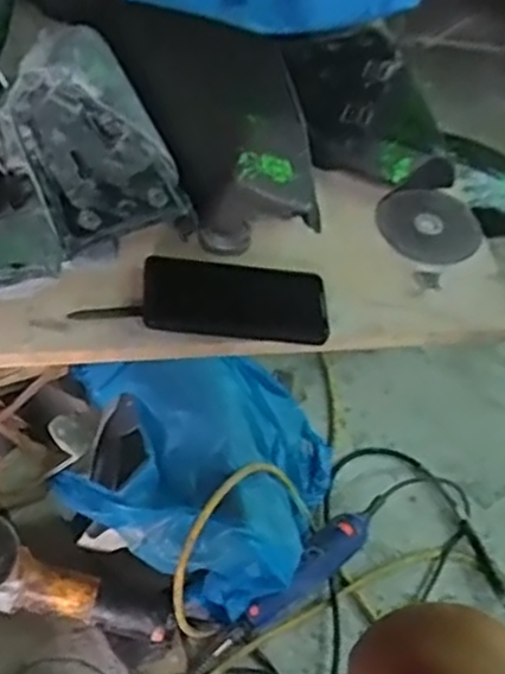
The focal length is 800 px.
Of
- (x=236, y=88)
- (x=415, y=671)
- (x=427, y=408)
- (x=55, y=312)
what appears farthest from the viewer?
(x=427, y=408)

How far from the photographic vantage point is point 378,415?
1158 millimetres

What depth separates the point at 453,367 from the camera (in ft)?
3.974

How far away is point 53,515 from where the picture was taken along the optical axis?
3.142 feet

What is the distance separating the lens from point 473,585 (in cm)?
100.2

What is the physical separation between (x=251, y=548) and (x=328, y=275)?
0.946 feet

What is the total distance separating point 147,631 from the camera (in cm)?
85.8

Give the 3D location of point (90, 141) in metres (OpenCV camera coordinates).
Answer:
(-0.143, -0.167, 0.708)

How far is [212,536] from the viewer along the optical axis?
2.708 feet

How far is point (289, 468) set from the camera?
0.999m

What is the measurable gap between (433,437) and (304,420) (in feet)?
0.603

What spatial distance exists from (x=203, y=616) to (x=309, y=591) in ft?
0.419

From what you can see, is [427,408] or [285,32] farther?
[427,408]

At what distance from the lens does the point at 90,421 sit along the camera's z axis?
1.050 m

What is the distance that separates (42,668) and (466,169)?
2.720 feet

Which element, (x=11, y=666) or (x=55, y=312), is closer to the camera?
(x=55, y=312)

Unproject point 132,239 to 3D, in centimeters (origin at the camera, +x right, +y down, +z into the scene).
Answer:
(-11.4, -8.9, 75.2)

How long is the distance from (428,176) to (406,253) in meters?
0.086

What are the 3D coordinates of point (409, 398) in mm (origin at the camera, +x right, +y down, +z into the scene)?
(219, 92, 1180)

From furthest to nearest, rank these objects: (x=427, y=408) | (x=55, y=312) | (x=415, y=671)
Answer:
(x=427, y=408)
(x=55, y=312)
(x=415, y=671)

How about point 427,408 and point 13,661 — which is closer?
point 13,661

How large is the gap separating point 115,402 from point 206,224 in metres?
0.328

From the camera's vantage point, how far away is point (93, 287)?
0.712 m
